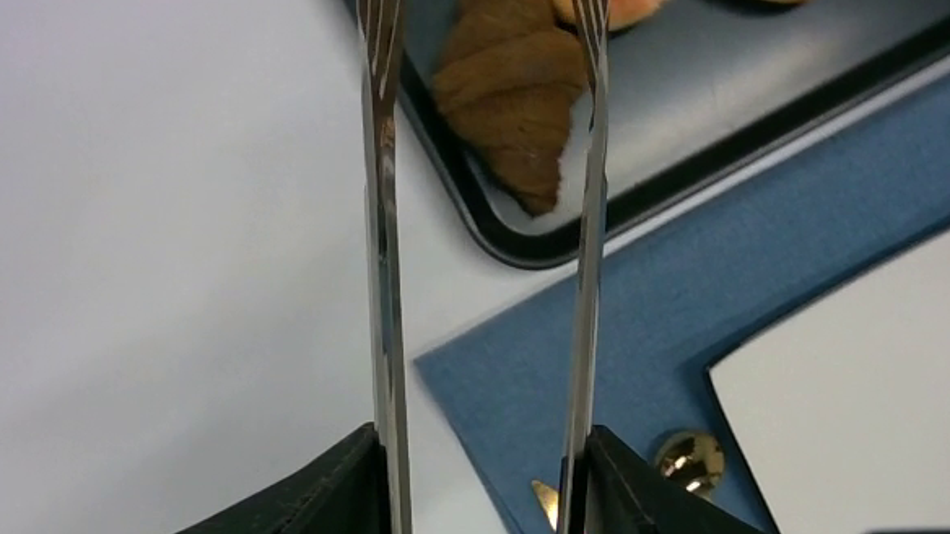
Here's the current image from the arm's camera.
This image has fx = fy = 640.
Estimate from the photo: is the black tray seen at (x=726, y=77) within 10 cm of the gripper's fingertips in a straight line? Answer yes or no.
no
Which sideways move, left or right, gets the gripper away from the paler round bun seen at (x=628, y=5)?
left
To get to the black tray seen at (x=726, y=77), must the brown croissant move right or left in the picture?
right
